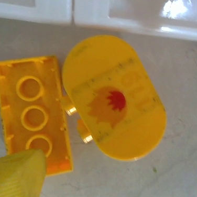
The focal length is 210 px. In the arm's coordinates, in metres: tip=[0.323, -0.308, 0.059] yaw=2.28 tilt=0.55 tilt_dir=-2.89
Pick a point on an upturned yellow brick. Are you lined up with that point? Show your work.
Upturned yellow brick: pixel (31, 112)
Spot straight below the gripper: (121, 155)
Error right in the picture: about -0.043 m
Error up in the picture: about 0.019 m
Picture right, in the arm's axes = (cos(yaw), sin(yaw)) = (cos(2.28), sin(2.28)) = (-0.651, 0.759)
Picture up, in the arm's axes = (-sin(yaw), cos(yaw)) = (-0.759, -0.651)
Move = error right * picture right + error up * picture up = -0.043 * (-0.651, 0.759) + 0.019 * (-0.759, -0.651) = (0.014, -0.045) m
Target = tip + move = (0.323, -0.308) + (0.014, -0.045) = (0.337, -0.353) m
Distance to move = sqrt(0.014^2 + (-0.045)^2) = 0.047 m
Lined up (within 0.02 m)? 0.047 >= 0.02, so no
